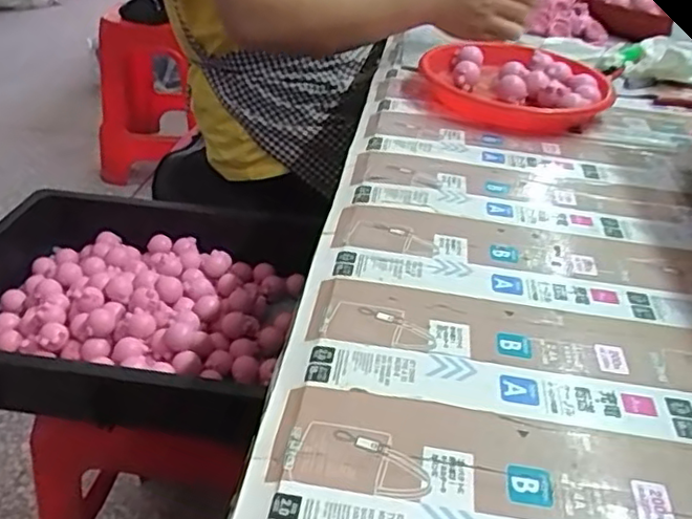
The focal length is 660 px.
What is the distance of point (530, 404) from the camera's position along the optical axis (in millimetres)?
345

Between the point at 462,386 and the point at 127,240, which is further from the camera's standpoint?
the point at 127,240

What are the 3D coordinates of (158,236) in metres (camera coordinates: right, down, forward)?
(-0.243, -0.030, 0.857)

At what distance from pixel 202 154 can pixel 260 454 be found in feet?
3.12

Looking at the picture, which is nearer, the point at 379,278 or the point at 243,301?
the point at 379,278

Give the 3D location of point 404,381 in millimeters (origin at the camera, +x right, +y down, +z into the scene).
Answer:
(31, 64, 349)

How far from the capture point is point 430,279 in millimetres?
429

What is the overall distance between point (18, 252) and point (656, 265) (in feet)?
2.61

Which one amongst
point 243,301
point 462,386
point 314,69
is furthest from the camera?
point 314,69

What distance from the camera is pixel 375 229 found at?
0.48 metres

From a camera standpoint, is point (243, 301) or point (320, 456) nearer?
point (320, 456)

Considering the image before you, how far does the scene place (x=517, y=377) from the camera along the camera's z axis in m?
0.36

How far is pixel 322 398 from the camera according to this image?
13.13 inches

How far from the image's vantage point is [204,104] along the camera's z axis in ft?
3.44

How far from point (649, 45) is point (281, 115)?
0.53 m

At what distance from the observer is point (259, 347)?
0.73 meters

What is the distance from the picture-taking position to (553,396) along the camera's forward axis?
13.77 inches

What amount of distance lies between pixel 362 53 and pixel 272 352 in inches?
21.11

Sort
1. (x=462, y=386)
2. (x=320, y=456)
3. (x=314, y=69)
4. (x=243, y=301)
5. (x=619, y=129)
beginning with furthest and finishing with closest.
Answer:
(x=314, y=69) → (x=243, y=301) → (x=619, y=129) → (x=462, y=386) → (x=320, y=456)

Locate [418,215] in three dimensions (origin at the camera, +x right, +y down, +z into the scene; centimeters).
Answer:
(5.4, -3.3, 49.1)

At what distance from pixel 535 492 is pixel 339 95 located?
0.83m

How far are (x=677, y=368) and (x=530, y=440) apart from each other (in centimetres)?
12.1

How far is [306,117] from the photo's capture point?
40.05 inches
